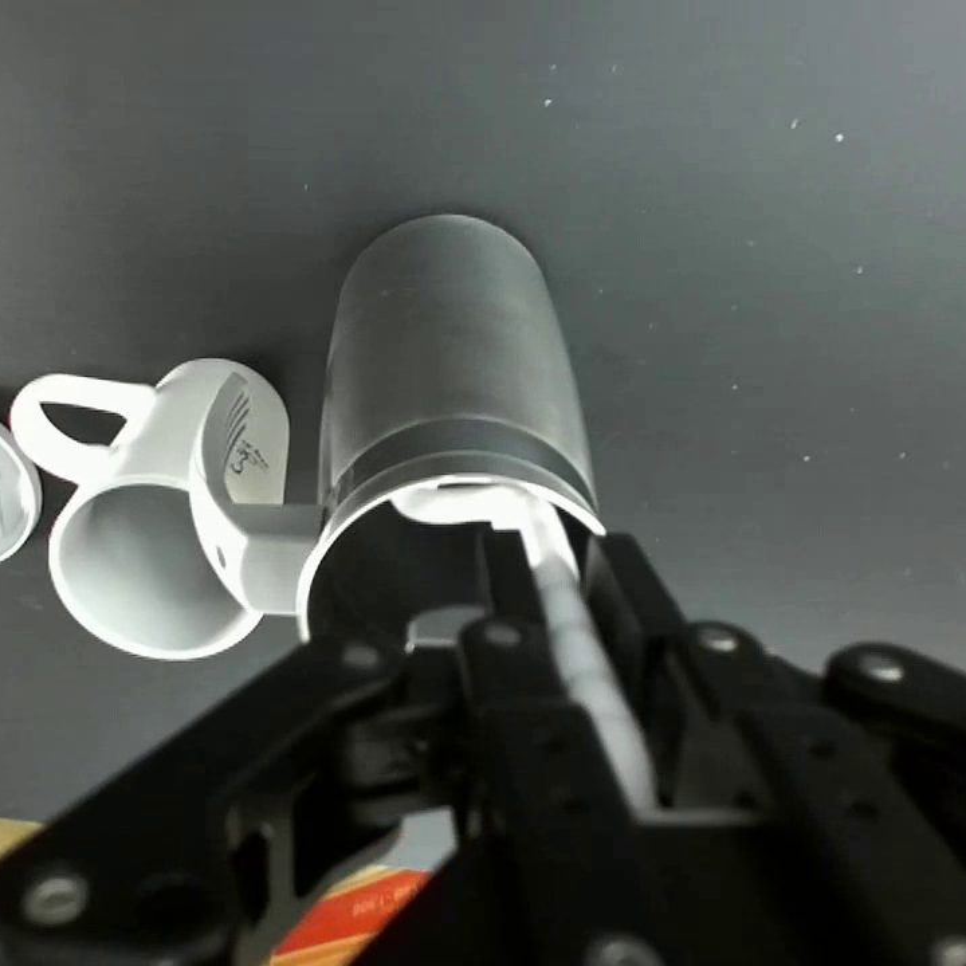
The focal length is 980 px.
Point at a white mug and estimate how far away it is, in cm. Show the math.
Location: (142, 564)
Edge pixels: (50, 536), (286, 473)
Apparent span = sqrt((286 - 50)^2 + (536 - 473)^2) = 244 px
True span: about 9.7 cm
Distance from the camera = focal length * true span / apparent span = 980 * 9.7 / 244 = 39.0 cm
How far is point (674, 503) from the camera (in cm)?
49.9
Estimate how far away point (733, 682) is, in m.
0.117
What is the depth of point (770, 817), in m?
0.093
